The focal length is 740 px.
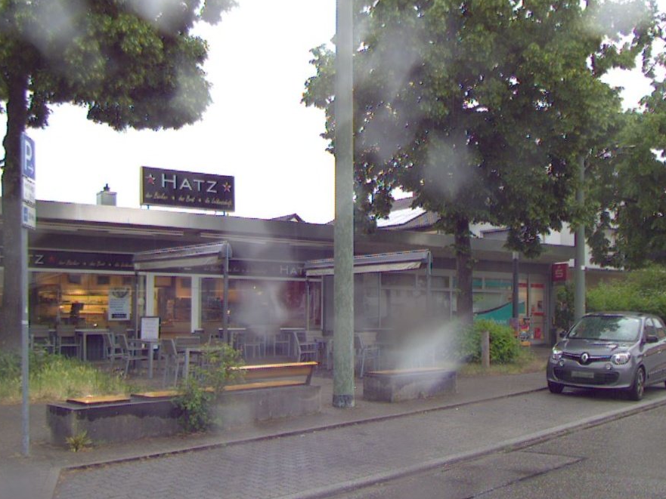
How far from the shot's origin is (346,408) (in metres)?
10.8

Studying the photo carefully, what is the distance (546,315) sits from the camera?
30.5m

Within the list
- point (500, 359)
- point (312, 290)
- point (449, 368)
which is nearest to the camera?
point (449, 368)

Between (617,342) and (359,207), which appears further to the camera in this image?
(359,207)

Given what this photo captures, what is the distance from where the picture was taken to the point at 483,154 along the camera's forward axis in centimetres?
1958

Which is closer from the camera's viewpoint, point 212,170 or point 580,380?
point 580,380

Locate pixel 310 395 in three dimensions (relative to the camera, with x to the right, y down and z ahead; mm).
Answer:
(-331, 2030, 10689)

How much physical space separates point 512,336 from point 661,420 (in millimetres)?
13691

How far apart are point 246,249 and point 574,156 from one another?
10.3 metres

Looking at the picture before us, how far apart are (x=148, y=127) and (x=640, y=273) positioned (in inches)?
1094

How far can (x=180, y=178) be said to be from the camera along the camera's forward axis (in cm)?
2053

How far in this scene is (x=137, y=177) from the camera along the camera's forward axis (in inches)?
779

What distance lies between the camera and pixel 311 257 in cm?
1990

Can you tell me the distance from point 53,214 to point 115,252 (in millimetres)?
2541

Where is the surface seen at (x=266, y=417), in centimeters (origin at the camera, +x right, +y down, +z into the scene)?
(-90, 216, 981)

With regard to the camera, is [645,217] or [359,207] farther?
[645,217]

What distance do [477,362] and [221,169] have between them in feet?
29.3

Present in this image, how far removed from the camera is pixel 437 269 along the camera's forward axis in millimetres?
27343

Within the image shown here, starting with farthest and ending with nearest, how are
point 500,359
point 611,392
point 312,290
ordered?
point 312,290 > point 500,359 > point 611,392

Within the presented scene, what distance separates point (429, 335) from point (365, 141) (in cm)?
532

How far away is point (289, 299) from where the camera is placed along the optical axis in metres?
25.9

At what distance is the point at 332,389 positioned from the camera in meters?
11.5

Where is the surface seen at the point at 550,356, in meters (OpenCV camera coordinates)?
(4.08, 1.94, 14.09)
